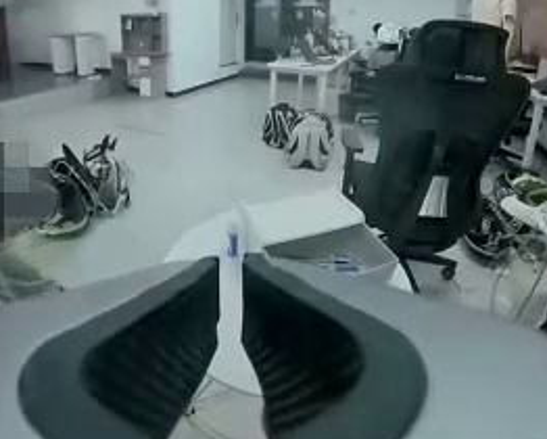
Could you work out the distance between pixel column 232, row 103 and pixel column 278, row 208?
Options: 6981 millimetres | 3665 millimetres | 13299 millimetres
3665 millimetres
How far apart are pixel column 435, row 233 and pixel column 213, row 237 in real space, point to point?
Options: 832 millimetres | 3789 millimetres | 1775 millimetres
832 millimetres
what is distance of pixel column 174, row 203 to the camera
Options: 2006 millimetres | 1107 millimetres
2006 millimetres
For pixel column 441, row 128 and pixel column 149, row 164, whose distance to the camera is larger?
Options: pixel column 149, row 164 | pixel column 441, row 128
pixel column 149, row 164
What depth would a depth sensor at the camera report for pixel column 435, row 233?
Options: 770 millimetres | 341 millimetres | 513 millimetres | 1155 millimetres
1155 millimetres
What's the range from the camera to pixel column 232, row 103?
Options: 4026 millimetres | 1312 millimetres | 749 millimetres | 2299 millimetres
4026 millimetres
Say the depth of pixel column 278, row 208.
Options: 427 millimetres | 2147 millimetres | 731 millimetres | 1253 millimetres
731 millimetres
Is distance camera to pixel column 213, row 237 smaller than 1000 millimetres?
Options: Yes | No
Yes
